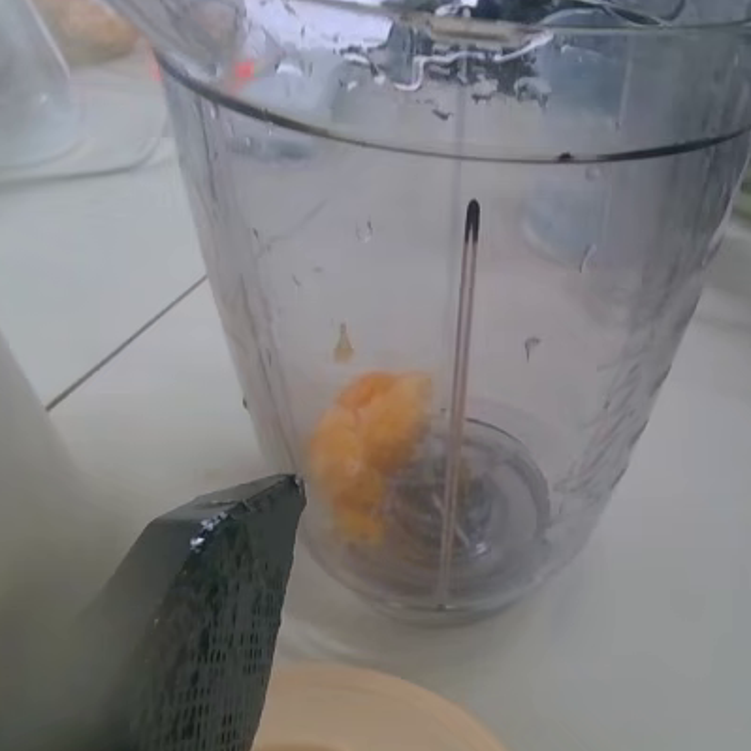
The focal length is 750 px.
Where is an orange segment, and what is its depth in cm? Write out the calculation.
Pixel: (367, 439)
Endpoints: (315, 431), (406, 468)
Apparent size = sqrt((406 - 315)**2 + (468 - 431)**2) = 98 px
True size ~ 2.3 cm
Distance = focal length * true size / apparent size = 750 * 2.3 / 98 = 17.6 cm
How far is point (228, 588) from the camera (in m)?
0.073
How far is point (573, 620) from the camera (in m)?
0.234
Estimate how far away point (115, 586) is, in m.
0.065
